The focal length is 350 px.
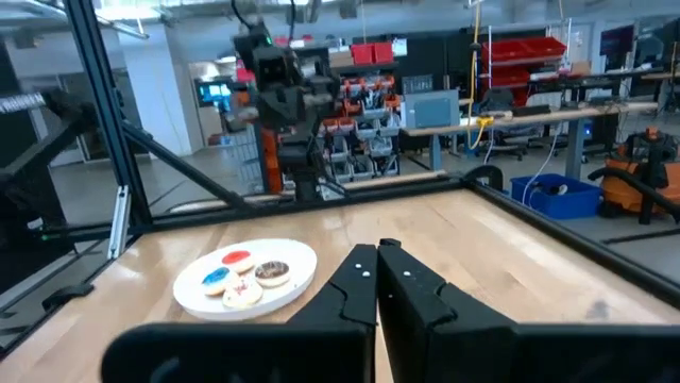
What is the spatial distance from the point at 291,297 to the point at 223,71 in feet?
15.149

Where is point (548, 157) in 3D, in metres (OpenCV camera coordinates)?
(1.890, -0.312, 3.105)

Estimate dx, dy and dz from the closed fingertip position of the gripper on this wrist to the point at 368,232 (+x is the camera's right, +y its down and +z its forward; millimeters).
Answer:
(37, 52, 497)

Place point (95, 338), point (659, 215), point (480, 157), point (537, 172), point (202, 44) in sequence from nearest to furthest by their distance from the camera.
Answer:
point (95, 338)
point (659, 215)
point (537, 172)
point (480, 157)
point (202, 44)

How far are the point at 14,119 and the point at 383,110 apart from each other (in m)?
2.286

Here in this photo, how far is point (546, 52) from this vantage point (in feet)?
11.241

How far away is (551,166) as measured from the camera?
306.9 cm

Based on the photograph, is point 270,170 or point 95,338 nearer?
point 95,338

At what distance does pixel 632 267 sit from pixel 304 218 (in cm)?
51.7

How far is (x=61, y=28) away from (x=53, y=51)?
27.3 cm

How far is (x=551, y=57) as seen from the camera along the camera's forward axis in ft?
11.214

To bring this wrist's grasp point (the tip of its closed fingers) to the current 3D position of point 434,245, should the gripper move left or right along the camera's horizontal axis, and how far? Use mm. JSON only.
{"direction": "right", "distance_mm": 133}

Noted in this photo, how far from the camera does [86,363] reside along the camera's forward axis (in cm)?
36.0

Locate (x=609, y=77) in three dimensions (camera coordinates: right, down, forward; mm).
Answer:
(2331, -1000, 2953)

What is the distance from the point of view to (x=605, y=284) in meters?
0.392

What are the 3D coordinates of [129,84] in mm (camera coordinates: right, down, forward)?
(-2724, -1383, 4376)

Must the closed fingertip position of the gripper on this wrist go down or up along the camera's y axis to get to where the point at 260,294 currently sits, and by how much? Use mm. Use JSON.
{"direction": "down", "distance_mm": 109}

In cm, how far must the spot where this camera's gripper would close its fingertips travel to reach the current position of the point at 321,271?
39.8

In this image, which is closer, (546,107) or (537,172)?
(546,107)

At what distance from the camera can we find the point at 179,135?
4.414 m

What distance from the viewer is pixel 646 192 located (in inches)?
74.59

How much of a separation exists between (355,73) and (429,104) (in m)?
0.488

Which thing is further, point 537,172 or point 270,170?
point 537,172

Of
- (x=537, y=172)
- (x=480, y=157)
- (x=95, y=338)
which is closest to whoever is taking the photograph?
(x=95, y=338)

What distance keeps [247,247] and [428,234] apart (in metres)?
0.298

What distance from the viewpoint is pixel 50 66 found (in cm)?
381.4

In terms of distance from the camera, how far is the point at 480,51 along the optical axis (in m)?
3.489
